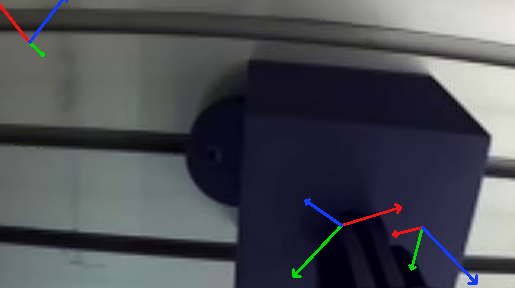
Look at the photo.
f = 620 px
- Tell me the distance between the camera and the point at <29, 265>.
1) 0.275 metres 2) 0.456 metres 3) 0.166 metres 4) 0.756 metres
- 1) 0.275 metres
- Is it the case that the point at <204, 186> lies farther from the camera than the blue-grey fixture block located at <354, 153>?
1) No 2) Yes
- 2) Yes
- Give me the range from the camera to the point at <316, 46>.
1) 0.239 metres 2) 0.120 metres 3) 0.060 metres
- 1) 0.239 metres
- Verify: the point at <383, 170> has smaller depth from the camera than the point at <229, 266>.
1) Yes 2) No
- 1) Yes
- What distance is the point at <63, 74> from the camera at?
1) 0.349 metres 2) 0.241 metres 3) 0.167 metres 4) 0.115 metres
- 2) 0.241 metres
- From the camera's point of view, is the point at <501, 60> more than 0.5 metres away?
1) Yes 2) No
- 2) No
